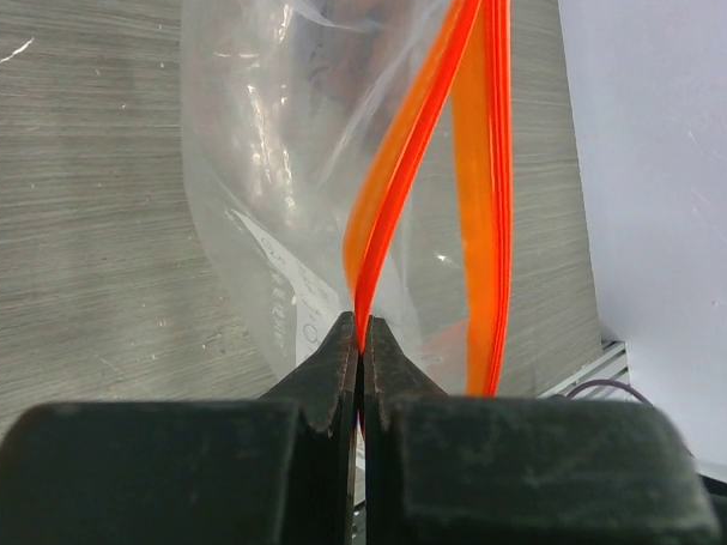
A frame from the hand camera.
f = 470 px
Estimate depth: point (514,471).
3.2 centimeters

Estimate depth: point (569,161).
67.9 centimeters

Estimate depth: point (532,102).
62.4 centimeters

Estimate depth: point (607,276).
74.7 centimeters

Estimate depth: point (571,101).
69.8 centimeters

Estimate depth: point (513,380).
56.7 centimeters

